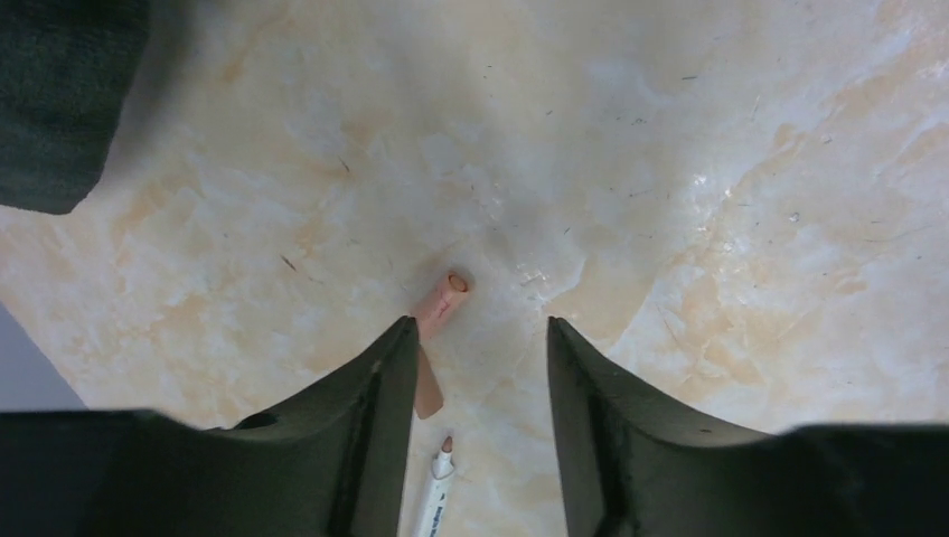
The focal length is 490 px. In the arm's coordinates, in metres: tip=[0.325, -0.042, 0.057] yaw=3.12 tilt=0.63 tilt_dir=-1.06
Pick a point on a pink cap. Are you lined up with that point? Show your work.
Pink cap: pixel (447, 297)
Going straight down, the gripper lands at: (518, 287)
Offset right in the image ≈ -0.026 m
Offset up in the image ≈ -0.005 m
Image right, in the arm's axes = (cos(yaw), sin(yaw)) = (cos(3.12), sin(3.12)) = (-1.000, 0.022)
Image up, in the arm's axes = (-sin(yaw), cos(yaw)) = (-0.022, -1.000)
Move = offset right × image right + offset up × image up = -0.026 × (-1.000, 0.022) + (-0.005) × (-0.022, -1.000) = (0.026, 0.004) m
Goal = tip + move = (0.325, -0.042) + (0.026, 0.004) = (0.351, -0.038) m
Length of the move = √(0.026² + 0.004²) = 0.026 m
Lined up (within 0.02 m)? 0.026 ≥ 0.02, so no
